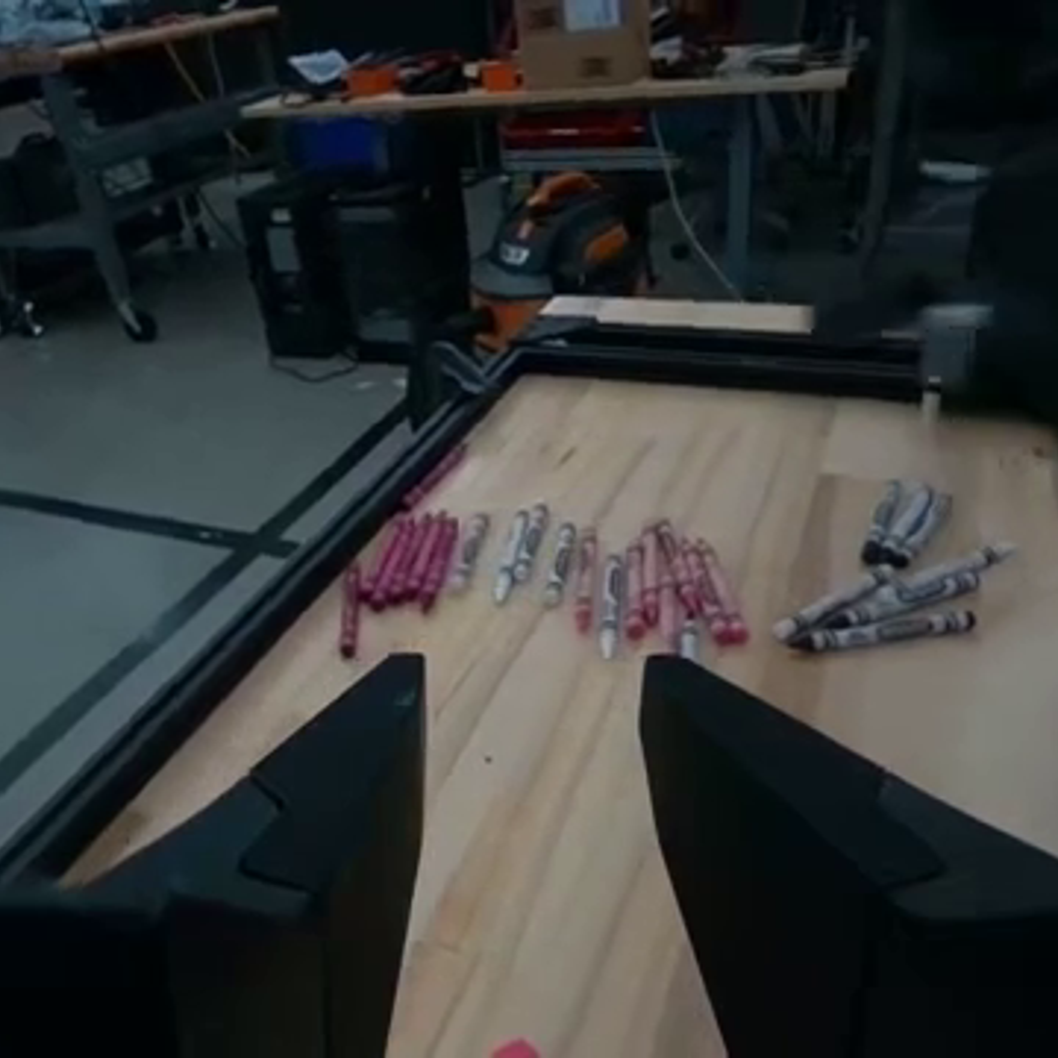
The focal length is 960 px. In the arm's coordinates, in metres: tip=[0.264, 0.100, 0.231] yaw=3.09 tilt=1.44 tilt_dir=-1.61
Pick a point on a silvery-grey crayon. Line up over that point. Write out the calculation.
Silvery-grey crayon: at (865, 583)
Going straight down, the gripper lands: below the picture
Gap right in the picture ≈ 0.178 m
Gap up in the picture ≈ 0.340 m
Picture right, in the arm's axes = (cos(yaw), sin(yaw)) = (cos(3.09), sin(3.09)) = (-0.999, 0.052)
Picture up, in the arm's axes = (-sin(yaw), cos(yaw)) = (-0.052, -0.999)
Move = gap right · picture right + gap up · picture up = 0.178 · (-0.999, 0.052) + 0.340 · (-0.052, -0.999) = (-0.196, -0.330) m
Goal = tip + move = (0.264, 0.100) + (-0.196, -0.330) = (0.068, -0.230) m
Distance to move = √((-0.196)² + (-0.330)²) = 0.384 m
Lined up before moving (within 0.02 m)? 0.384 ≥ 0.02, so no
